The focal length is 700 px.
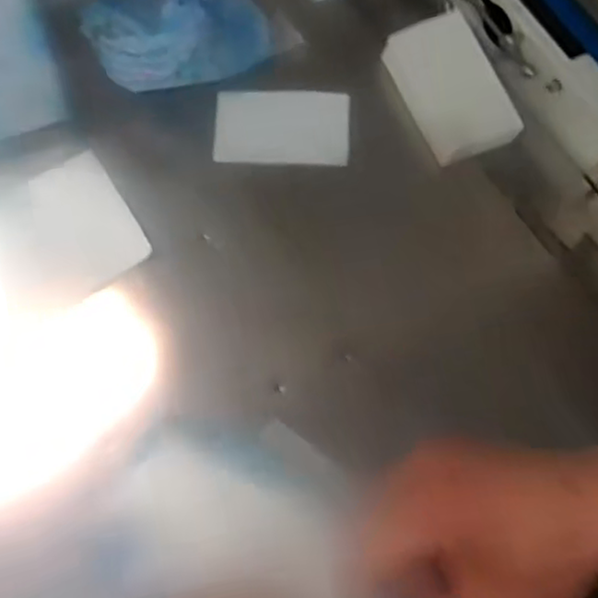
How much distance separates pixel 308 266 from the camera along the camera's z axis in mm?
886

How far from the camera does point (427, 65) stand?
770mm

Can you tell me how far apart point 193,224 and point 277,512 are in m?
0.476

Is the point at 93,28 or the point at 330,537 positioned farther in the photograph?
the point at 93,28

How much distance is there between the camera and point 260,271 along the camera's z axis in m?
0.778

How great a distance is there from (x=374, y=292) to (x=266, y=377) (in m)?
0.198

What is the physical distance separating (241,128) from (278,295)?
0.658 ft

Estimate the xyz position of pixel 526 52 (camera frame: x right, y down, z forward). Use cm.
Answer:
(24.2, -26.7, 77.4)

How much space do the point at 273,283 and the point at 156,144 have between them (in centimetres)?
21.0

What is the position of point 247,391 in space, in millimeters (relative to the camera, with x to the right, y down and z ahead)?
(-57, 92, 737)

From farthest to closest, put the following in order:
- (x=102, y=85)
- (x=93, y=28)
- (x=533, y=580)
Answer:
1. (x=102, y=85)
2. (x=93, y=28)
3. (x=533, y=580)

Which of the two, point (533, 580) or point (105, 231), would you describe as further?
point (105, 231)

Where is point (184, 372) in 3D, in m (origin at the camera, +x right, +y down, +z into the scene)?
(-0.123, 0.076, 0.743)

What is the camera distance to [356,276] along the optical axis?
88.5 cm

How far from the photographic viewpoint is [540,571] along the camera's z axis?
0.326m

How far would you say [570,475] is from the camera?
33.9 cm

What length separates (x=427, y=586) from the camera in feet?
1.097

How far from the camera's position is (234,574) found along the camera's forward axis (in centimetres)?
33.5

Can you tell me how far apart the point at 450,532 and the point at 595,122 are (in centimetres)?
56.8

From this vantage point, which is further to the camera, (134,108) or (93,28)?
(134,108)

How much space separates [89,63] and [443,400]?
0.548 m

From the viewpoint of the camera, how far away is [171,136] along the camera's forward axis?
79.3 cm

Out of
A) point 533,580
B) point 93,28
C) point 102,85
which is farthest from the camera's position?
point 102,85
